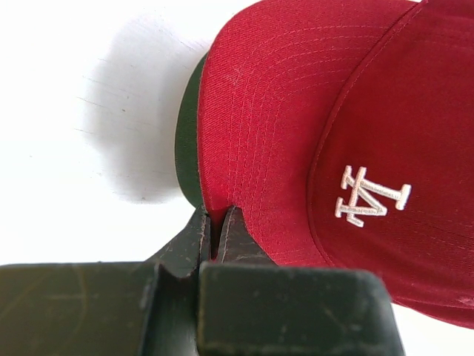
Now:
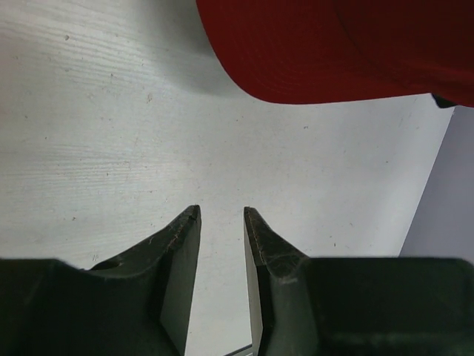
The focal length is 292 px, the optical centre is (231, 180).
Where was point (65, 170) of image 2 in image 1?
out of view
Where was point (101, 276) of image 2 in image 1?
on the gripper
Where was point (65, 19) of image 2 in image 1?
out of view
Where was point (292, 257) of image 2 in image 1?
on the gripper
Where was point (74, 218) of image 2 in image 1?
out of view
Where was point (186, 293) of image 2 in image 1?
on the gripper
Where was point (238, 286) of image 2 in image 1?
out of view
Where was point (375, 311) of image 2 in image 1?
on the gripper
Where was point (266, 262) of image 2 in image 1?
on the gripper
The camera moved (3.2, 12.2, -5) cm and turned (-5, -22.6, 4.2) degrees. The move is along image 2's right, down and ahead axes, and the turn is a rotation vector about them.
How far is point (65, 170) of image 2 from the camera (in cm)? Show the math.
Same point in image 1: out of view, so can't triangulate
Depth ≈ 22.6 cm
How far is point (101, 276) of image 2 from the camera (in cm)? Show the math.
Same point in image 1: it moves with the camera, so can't triangulate
Depth ≈ 4.2 cm
